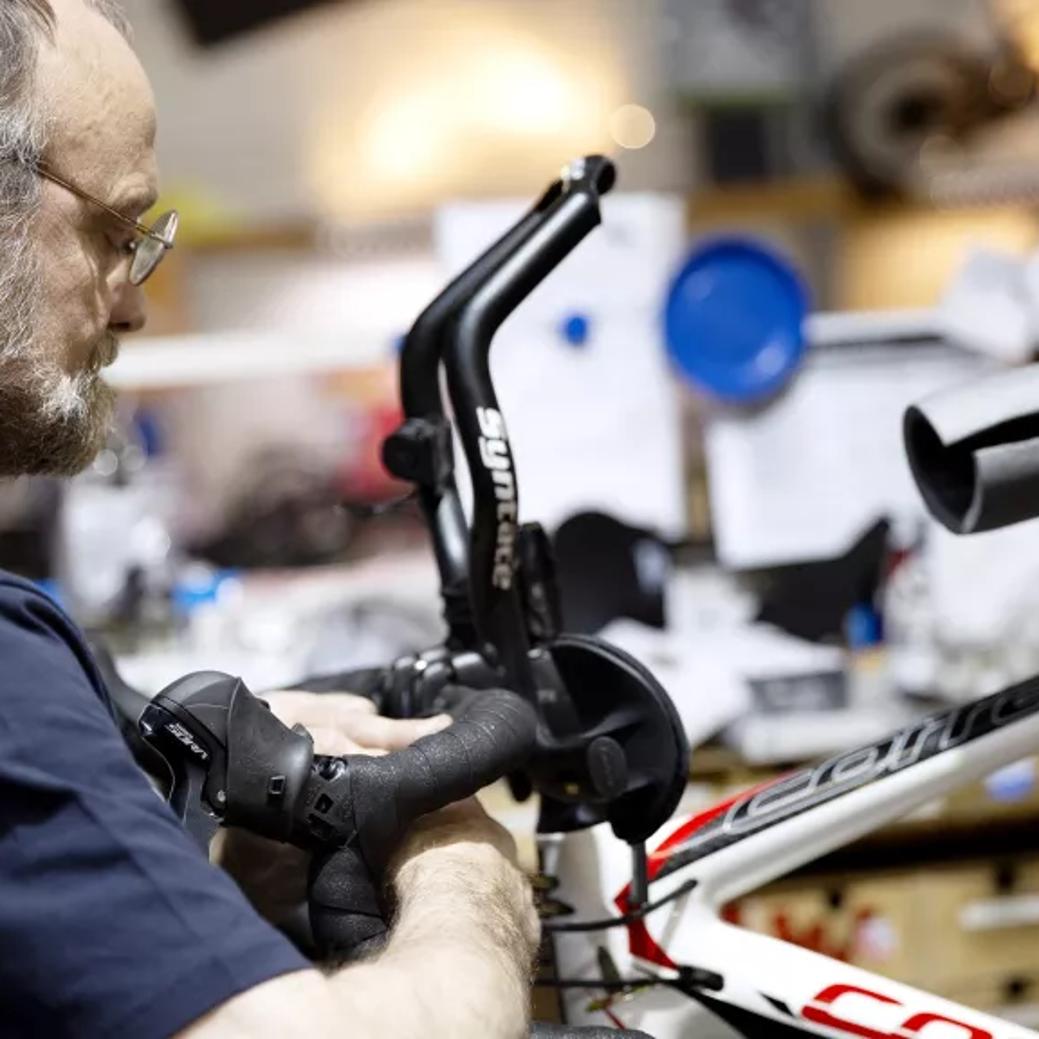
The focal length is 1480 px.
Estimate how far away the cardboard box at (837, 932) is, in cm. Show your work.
Edges: (728, 914), (907, 928)
Real span ≈ 22.3 cm
Span in the image = √((907 - 728)² + (928 - 914)²) = 180 px
Distance from the camera = focal length × real span / span in the image = 1480 × 22.3 / 180 = 183.4 cm
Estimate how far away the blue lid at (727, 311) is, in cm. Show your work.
Edges: (737, 234), (737, 409)
Real span ≈ 25.7 cm
Span in the image = 409 - 234 = 175 px
Distance from the camera = focal length × real span / span in the image = 1480 × 25.7 / 175 = 217.3 cm
